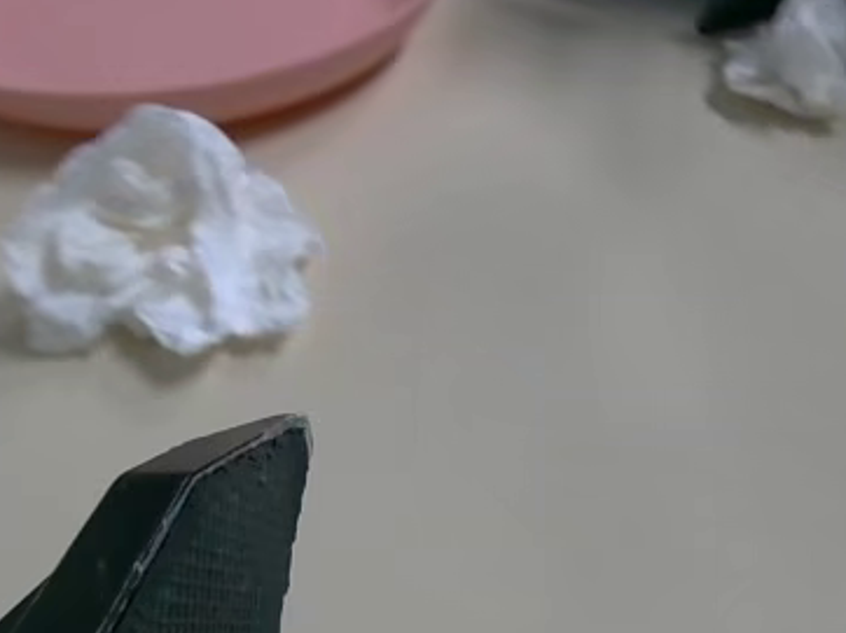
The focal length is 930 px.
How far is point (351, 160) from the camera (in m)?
0.27
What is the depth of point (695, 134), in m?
0.29
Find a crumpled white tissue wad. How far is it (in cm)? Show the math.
Pixel: (162, 232)
Edges: (12, 227), (316, 237)
Span in pixels = √((316 - 12)² + (237 - 227)²) = 304 px
True span ≈ 7.1 cm
Distance = focal length · true span / span in pixels = 930 · 7.1 / 304 = 21.7 cm
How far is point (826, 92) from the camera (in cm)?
29.3
